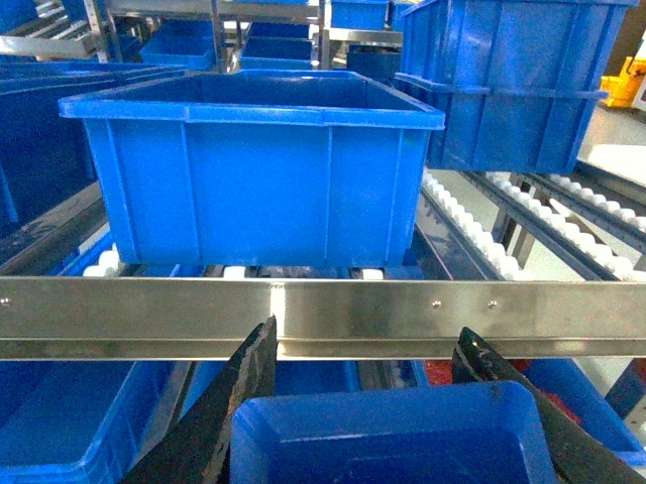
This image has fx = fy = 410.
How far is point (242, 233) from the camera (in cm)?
41.6
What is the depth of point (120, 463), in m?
0.705
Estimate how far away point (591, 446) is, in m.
0.066
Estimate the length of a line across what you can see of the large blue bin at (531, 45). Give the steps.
Actual span: about 42.7 cm
Endpoints: (404, 45), (612, 45)
Apparent span = 612 - 404 = 208 px
